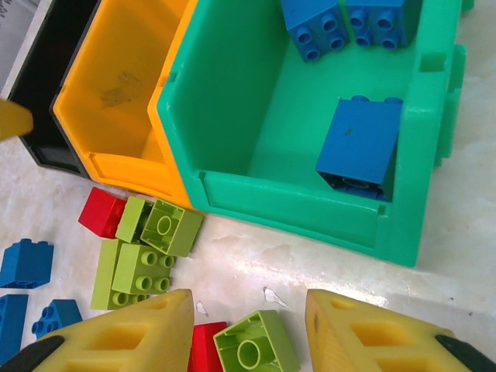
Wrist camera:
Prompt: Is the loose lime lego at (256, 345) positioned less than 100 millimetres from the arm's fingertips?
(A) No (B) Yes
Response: B

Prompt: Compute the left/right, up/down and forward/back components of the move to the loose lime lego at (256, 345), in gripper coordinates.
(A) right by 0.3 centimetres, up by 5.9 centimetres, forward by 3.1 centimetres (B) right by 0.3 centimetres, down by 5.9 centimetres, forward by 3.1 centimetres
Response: B

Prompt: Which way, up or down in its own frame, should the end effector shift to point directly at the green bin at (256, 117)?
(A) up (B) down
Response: A

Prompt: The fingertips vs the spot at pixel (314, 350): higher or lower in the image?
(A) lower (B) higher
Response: B

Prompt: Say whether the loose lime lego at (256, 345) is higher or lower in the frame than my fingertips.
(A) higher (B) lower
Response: B

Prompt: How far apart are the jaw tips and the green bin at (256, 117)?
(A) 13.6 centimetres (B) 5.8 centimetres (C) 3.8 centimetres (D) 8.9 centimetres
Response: A

